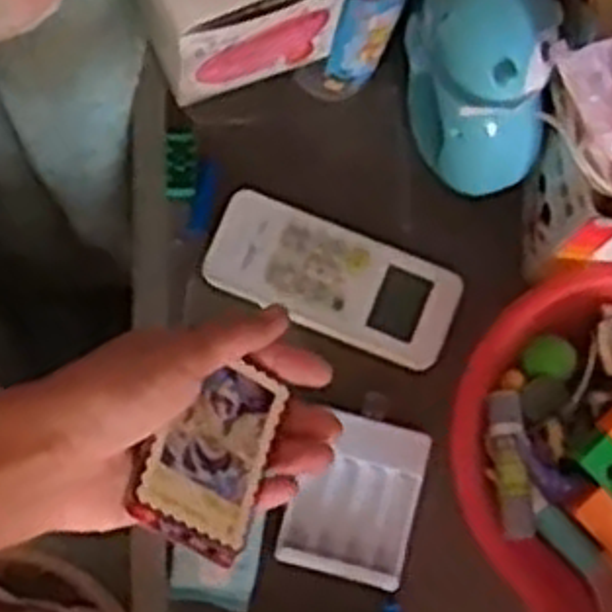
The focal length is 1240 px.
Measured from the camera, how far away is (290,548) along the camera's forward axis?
60.4 centimetres

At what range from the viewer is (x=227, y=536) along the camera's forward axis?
48.7 cm

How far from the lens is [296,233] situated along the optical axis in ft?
2.097

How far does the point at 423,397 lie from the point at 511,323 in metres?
0.065

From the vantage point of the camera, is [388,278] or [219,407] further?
[388,278]

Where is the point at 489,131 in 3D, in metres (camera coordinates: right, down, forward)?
(0.087, -0.083, 0.599)

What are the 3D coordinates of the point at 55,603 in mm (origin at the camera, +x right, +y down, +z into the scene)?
(-204, 242, 989)

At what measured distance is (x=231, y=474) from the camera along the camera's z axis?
0.498 meters

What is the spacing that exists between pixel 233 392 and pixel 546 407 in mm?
188

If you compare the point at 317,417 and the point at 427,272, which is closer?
the point at 317,417

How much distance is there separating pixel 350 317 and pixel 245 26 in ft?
0.560

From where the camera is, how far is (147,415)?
0.452 metres

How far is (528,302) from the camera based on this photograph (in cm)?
60.4

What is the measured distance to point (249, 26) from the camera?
1.707ft

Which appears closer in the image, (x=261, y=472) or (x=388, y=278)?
(x=261, y=472)

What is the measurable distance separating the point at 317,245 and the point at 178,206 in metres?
0.076

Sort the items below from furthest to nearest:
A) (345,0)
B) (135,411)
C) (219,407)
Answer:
(345,0), (219,407), (135,411)

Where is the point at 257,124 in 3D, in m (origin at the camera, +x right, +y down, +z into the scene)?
(-0.026, -0.097, 0.664)

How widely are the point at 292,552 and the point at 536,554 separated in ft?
0.387

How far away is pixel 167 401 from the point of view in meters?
0.455

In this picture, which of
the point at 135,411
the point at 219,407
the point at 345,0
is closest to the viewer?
the point at 135,411

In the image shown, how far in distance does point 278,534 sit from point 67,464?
0.190 meters

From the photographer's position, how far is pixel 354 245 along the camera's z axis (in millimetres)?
640
